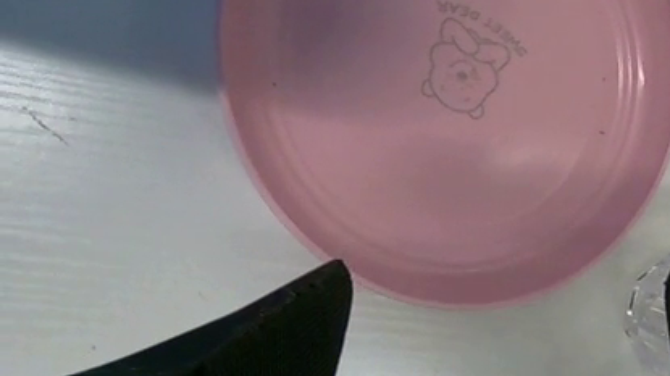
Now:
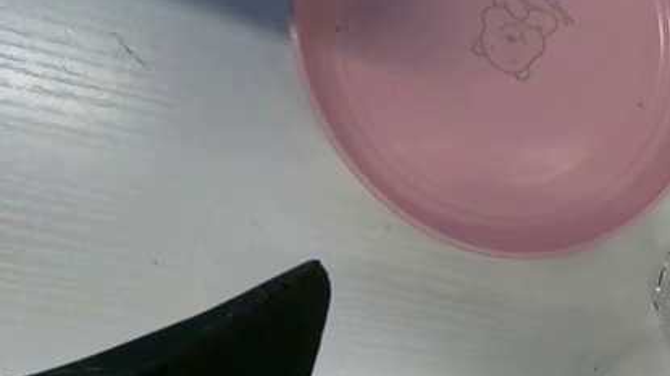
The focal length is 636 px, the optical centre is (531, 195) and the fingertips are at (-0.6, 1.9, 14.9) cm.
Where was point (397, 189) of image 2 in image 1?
[346, 246]
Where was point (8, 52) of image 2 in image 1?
out of view
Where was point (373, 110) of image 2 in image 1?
[318, 165]
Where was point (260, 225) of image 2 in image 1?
[205, 296]
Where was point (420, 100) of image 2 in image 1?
[368, 150]
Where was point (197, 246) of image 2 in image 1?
[137, 326]
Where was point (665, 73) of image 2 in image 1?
[626, 96]
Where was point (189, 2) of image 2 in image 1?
[106, 67]
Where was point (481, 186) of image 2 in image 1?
[439, 233]
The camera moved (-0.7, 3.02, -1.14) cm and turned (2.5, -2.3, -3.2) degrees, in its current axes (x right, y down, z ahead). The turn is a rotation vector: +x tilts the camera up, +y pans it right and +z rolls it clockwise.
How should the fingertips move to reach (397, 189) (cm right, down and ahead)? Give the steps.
Match in image 1: (346, 246)
Lens distortion: small
With the camera's turn undone = (346, 246) rotated by (-2.5, 2.3, 3.2) degrees = (369, 264)
Disparity in y = 264 − 189 = 75 px
Pixels from centre = 264 − 195 = 69 px
Depth = (focal length × move down − pixels from centre × move ahead) / disparity = (636 × 3.02 − 69 × (-1.14)) / 75 = (1920.72 − (-78.66)) / 75 = 1999.38 / 75 = 26.7 cm
Right of the camera = (x − centre x) × depth / focal length = (397 − 531) × 26.7 / 636 = -5.6 cm
Down from the camera = (y − centre y) × depth / focal length = (189 − 195) × 26.7 / 636 = -0.3 cm
From the fingertips = (right, down, depth) − fingertips = (-5.6, -0.3, 26.7) − (-0.6, 1.9, 14.9) = (-5.0, -2.2, 11.8) cm
If I closed now, would that point be between the fingertips? no
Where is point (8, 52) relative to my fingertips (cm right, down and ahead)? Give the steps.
Match in image 1: out of view, so can't triangulate
Estimated depth ≈ 21.5 cm
Right of the camera ≈ -17.9 cm
Down from the camera ≈ -4.9 cm
From the fingertips = (right, down, depth) − fingertips = (-17.9, -4.9, 21.5) − (-0.6, 1.9, 14.9) = (-17.3, -6.8, 6.6) cm
If I closed now, would that point be between the fingertips? no
